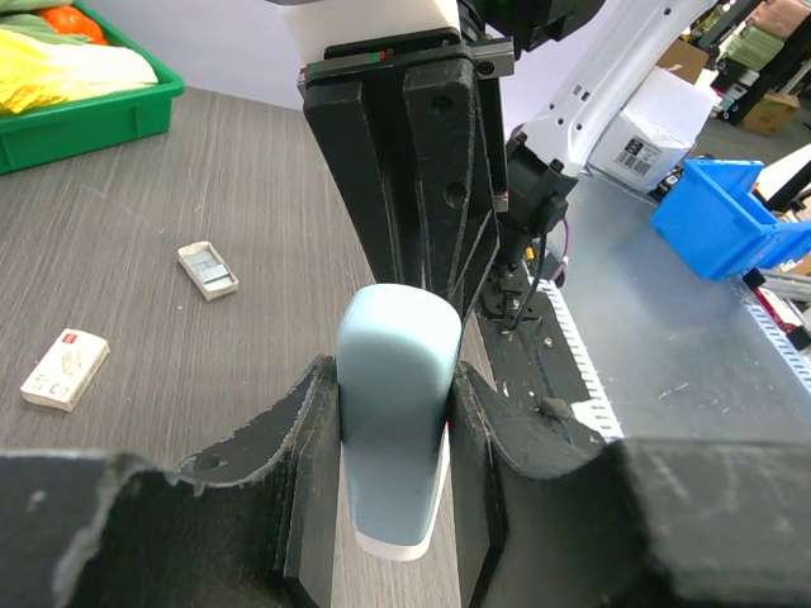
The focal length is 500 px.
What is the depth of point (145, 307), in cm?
41.5
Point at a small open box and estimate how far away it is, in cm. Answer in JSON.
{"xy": [207, 267], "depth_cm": 45.2}
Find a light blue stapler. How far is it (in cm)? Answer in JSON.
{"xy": [395, 367], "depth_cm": 11.5}
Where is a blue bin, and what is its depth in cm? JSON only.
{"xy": [711, 215], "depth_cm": 70.6}
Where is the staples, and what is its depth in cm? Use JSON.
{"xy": [65, 369], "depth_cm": 34.3}
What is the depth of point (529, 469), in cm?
6.2
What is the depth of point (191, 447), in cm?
35.3
